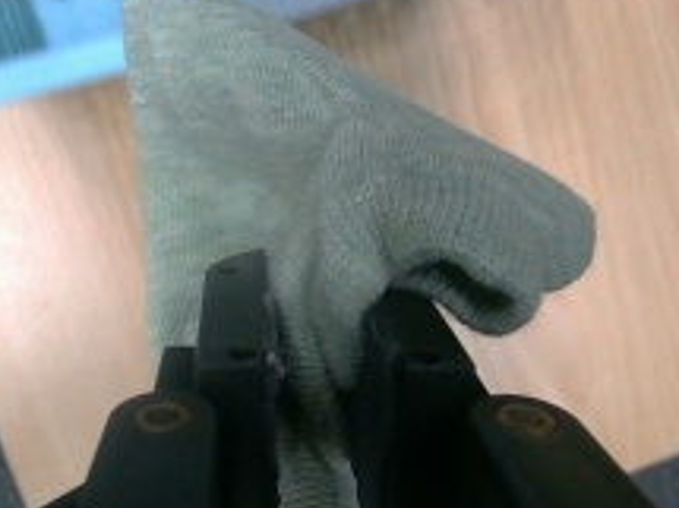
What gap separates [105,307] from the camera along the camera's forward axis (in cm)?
27.5

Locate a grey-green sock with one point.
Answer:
(311, 200)

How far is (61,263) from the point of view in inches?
10.55

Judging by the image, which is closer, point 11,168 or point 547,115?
point 11,168

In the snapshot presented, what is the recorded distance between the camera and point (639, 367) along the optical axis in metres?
0.347

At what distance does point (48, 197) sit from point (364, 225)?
210 mm

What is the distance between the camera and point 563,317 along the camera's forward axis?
1.093 feet

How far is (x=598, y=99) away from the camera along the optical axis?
12.85 inches

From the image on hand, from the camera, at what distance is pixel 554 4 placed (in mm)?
316

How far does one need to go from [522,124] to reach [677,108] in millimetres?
75

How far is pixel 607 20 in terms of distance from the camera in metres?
0.324

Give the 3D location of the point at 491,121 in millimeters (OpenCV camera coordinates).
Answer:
(64, -57, 314)

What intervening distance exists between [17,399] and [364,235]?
9.07 inches

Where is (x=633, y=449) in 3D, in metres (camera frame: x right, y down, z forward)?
(0.139, 0.095, 0.351)

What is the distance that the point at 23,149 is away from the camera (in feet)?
0.853

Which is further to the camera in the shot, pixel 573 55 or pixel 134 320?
pixel 573 55

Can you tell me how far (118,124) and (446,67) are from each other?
14.1cm

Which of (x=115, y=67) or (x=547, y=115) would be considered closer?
(x=115, y=67)
